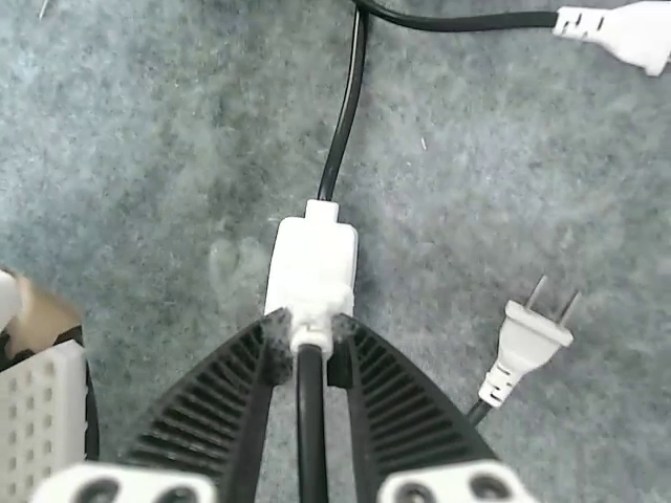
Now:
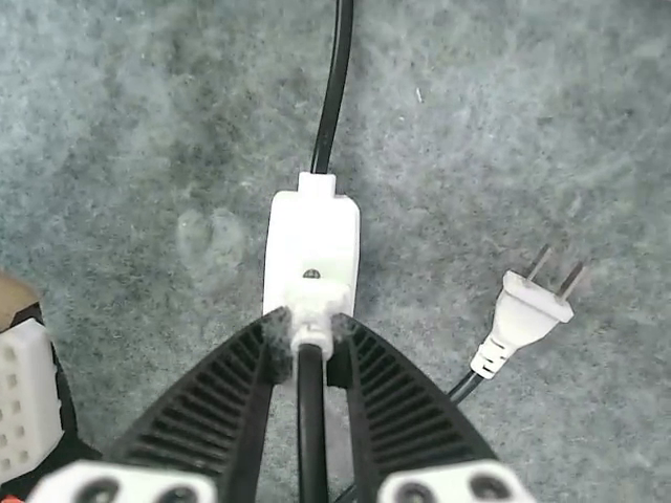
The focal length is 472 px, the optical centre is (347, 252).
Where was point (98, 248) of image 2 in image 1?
[139, 275]
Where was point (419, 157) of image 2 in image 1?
[425, 196]
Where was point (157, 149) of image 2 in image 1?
[199, 188]
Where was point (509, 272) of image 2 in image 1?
[510, 301]
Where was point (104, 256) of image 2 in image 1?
[143, 282]
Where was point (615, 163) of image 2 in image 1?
[602, 202]
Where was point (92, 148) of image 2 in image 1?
[144, 188]
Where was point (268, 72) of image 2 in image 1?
[296, 125]
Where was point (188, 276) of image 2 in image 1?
[215, 299]
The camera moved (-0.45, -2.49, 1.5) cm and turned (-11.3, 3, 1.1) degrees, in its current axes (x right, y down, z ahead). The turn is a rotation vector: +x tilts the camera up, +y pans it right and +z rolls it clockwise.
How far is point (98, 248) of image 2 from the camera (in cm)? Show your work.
Same point in image 1: (139, 275)
Lens distortion: small
Corrected for the turn = (139, 275) rotated by (11.3, -3, -1.1) degrees = (106, 185)
Parallax in y = 185 - 248 = -63 px
Pixels from centre = 185 - 252 = -67 px
Depth = (focal length * move down - pixels from centre * move ahead) / parallax = (472 * (-2.49) - (-67) * 1.5) / (-63) = (-1175.28 - (-100.5)) / (-63) = -1074.78 / (-63) = 17.1 cm
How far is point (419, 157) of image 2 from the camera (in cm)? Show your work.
Same point in image 1: (425, 196)
Lens distortion: small
Corrected for the turn = (425, 196) rotated by (11.3, -3, -1.1) degrees = (401, 97)
Parallax in y = 97 - 157 = -60 px
Pixels from centre = 97 - 252 = -155 px
Depth = (focal length * move down - pixels from centre * move ahead) / parallax = (472 * (-2.49) - (-155) * 1.5) / (-60) = (-1175.28 - (-232.5)) / (-60) = -942.78 / (-60) = 15.7 cm
